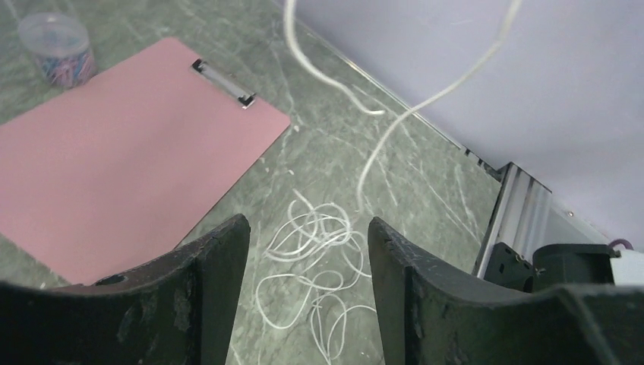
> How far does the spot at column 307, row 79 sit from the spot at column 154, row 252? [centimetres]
34.4
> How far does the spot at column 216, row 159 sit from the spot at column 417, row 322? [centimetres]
36.2
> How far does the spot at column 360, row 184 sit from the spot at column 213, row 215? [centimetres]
19.8
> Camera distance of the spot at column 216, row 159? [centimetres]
39.9
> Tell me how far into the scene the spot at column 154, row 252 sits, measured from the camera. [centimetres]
32.5
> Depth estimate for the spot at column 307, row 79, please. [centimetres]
52.9
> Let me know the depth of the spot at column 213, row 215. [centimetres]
36.5
